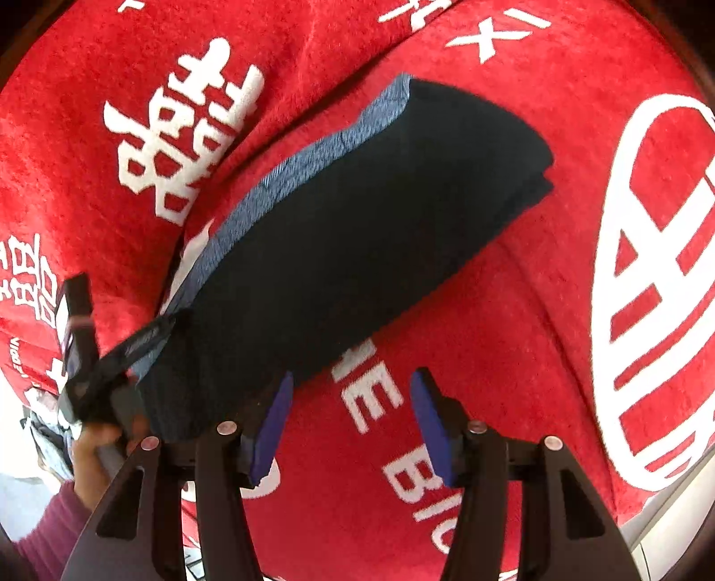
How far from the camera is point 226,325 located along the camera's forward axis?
0.212 metres

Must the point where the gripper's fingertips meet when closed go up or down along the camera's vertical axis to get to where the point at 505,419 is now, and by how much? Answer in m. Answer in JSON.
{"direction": "down", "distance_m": 0.022}

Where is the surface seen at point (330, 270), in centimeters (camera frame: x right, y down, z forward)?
(-1.2, -2.0, 16.8)

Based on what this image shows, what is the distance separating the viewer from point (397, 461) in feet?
0.438

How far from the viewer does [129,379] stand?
0.533 feet

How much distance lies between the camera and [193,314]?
0.794 feet

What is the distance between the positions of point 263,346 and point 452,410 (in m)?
0.144

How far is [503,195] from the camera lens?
0.124 m

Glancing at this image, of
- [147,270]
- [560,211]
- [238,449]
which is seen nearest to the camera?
[238,449]

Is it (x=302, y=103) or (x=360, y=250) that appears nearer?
(x=360, y=250)

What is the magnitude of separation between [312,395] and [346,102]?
259mm

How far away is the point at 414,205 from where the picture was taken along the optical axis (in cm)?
14.8

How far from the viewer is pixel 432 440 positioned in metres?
0.080

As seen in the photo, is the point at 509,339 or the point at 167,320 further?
the point at 167,320

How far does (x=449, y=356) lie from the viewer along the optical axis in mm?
133

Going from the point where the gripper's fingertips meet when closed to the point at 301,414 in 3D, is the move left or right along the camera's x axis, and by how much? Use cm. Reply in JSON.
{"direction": "left", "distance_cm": 3.3}

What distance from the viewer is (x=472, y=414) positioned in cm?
12.2

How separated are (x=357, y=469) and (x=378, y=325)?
0.291 ft

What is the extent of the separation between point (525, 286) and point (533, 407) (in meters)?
0.065

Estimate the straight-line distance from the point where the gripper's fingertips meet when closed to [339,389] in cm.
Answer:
3.3

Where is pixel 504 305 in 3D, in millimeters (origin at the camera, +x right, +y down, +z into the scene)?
(81, 1, 129)

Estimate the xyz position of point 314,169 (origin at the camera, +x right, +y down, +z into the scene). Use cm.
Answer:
(-2.6, -9.8, 18.3)

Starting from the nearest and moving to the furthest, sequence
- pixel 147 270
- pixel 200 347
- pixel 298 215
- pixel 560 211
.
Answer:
pixel 560 211
pixel 298 215
pixel 200 347
pixel 147 270

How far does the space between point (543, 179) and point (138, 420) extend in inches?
13.25

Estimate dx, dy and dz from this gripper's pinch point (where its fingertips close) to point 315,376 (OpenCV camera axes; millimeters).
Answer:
(-23, 9, 38)

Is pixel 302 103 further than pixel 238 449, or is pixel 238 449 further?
pixel 302 103

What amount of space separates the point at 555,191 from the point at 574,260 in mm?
40
